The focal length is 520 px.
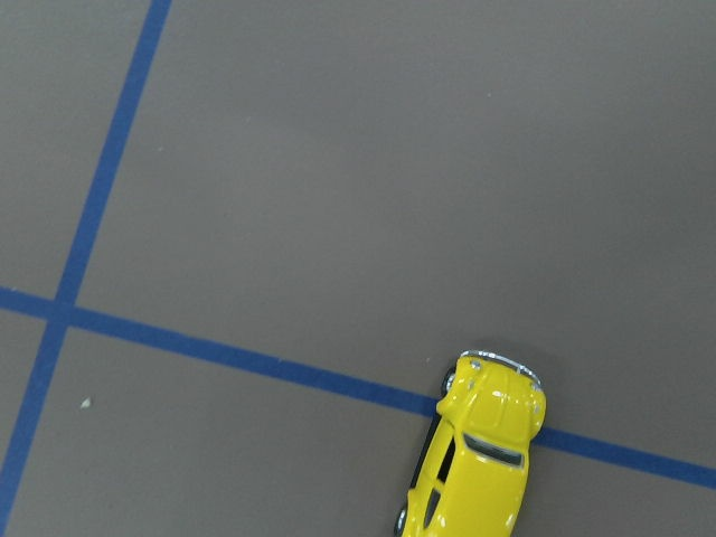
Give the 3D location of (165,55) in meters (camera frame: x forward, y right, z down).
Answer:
(0.266, -0.099, -0.110)

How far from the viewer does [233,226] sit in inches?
10.33

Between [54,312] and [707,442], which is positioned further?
[707,442]

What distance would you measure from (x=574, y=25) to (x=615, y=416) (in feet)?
0.70

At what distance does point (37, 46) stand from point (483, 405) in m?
0.28

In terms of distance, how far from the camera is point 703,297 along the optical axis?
28.0 centimetres

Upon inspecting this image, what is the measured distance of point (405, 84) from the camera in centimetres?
27.5

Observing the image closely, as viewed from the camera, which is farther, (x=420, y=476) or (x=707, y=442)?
(x=707, y=442)

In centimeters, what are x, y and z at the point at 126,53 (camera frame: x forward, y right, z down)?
(26.4, -11.8, -11.1)

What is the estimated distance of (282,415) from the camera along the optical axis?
25.8 centimetres

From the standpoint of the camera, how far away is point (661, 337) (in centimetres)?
27.7

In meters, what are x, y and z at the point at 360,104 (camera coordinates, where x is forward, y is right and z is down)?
(0.272, 0.001, -0.087)

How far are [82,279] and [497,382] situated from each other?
0.21 m

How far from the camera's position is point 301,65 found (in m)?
0.27

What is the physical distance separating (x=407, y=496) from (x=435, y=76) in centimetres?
21.7

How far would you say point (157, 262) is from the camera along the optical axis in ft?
0.85

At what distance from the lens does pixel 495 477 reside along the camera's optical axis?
9.01 inches

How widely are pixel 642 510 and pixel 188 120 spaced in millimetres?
309

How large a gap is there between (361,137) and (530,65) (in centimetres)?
10.1

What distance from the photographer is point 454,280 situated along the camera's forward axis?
0.27 metres
